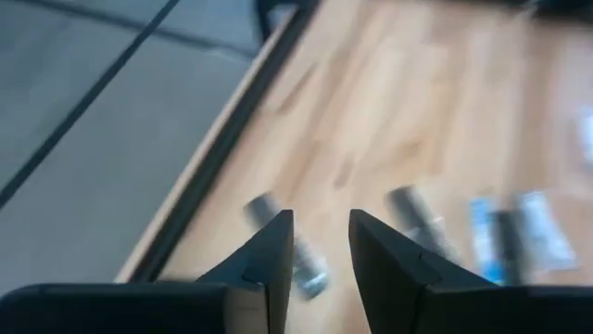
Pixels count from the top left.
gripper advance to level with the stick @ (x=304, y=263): 17.0 cm
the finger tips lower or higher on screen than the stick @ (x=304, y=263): higher
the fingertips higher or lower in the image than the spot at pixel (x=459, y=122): lower
